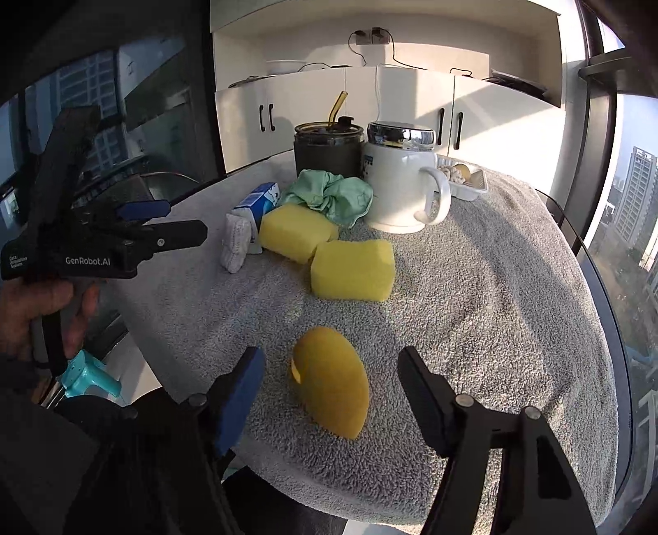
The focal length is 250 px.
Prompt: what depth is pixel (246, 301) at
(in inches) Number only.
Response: 8.0

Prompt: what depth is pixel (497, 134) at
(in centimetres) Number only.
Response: 55.3

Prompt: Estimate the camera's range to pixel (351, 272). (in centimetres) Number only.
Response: 19.1

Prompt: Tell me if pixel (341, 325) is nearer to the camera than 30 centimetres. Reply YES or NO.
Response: YES

